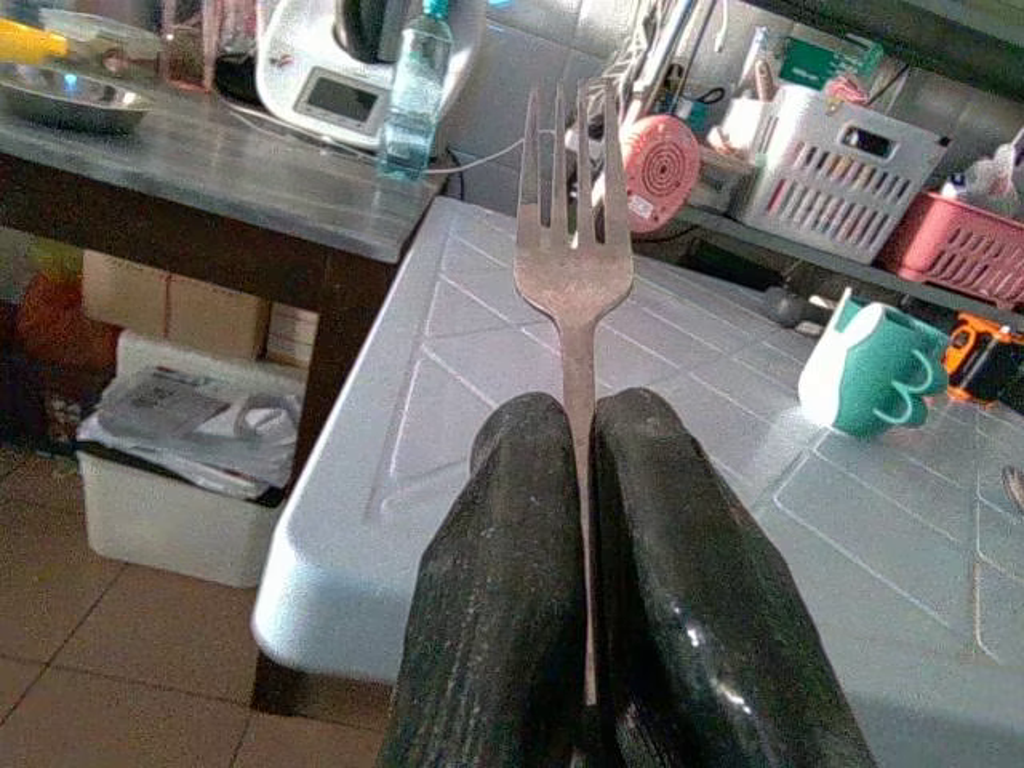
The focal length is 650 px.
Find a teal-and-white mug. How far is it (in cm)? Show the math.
Position in the image: (871, 368)
Edges: (847, 433), (906, 315)
Apparent span = √((906 - 847)² + (433 - 315)²) = 132 px
Real span ≈ 10.0 cm
Distance from the camera = focal length × real span / apparent span = 650 × 10.0 / 132 = 49.2 cm
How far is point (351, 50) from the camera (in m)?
0.95
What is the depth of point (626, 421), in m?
0.09
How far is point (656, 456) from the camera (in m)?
0.07
